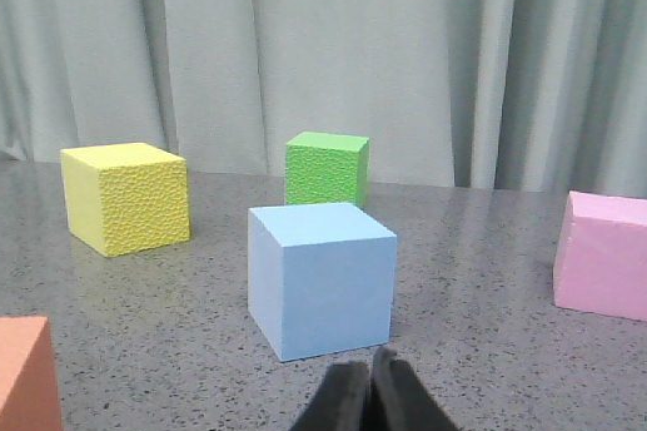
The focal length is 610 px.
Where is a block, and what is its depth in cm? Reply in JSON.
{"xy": [320, 258], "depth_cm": 28.7}
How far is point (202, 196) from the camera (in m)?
0.555
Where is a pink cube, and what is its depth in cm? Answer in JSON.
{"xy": [621, 243], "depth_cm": 35.7}
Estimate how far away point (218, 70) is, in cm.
60.6
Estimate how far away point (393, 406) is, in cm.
9.9
